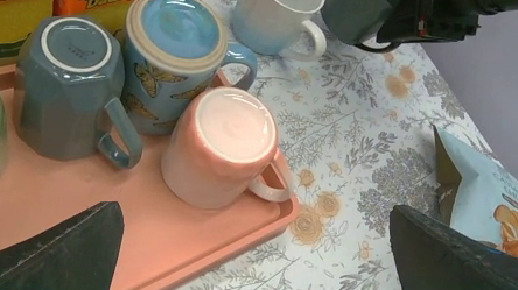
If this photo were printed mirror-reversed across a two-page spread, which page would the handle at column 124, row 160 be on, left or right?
right

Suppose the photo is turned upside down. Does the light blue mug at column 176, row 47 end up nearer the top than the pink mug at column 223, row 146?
no

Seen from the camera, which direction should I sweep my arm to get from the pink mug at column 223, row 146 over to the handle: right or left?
left

